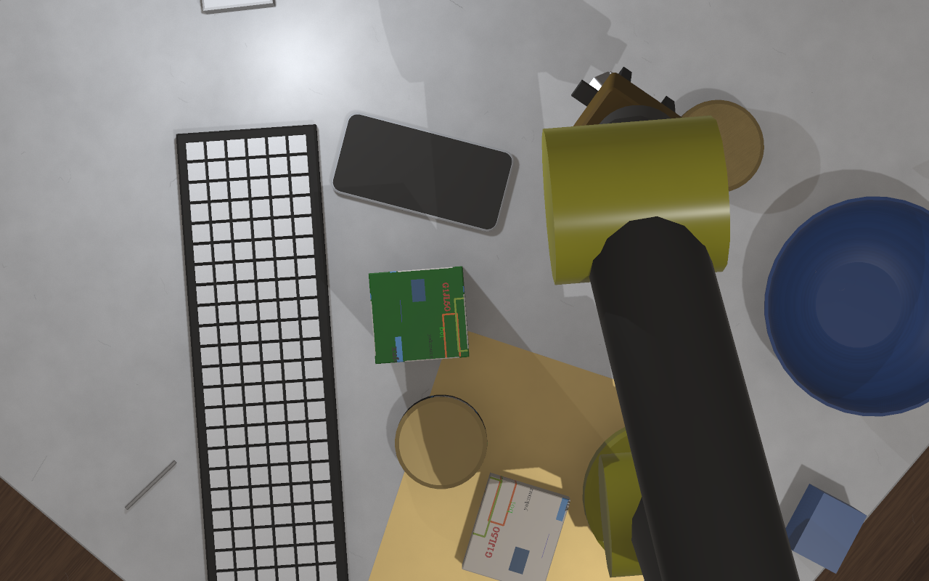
What is the depth value of pixel [515, 545]? Tell me briefly.
Estimated at 1.58 m.
How distant is the block at [823, 528] from the keyboard at [262, 354]? Tell me briefly.
Straight line: 0.54 m.
Report the depth value at the bowl at [855, 306]. Tell me briefly.
Around 1.60 m.
Check whether the distance from the camera to the block at [823, 528] exceeds 3 m. Return a boolean.
False
Find the depth of the keyboard at [262, 354]. Tell me briefly.
Around 1.59 m.
Estimate depth: pixel [144, 162]. Tell me briefly.
I'd estimate 1.61 m.
What's the depth of pixel [774, 455] in this frame? Tell me briefly.
That's 1.61 m.
What is the direct line distance between the bowl at [855, 306] and pixel [707, 319]? Tell me briefly.
Approximately 0.54 m.
